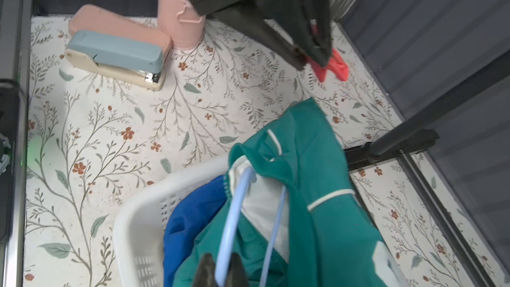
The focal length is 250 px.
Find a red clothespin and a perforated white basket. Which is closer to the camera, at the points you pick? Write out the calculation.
Red clothespin: pixel (338, 67), depth ≈ 19.2 cm
Perforated white basket: pixel (141, 223), depth ≈ 24.4 cm
Compare the depths: 19.2 < 24.4
Closer to the camera: red clothespin
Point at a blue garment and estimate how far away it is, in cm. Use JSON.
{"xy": [195, 210], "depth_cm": 24.6}
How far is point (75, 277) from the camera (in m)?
0.280
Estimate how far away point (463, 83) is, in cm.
31.4
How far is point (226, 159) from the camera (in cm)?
28.4
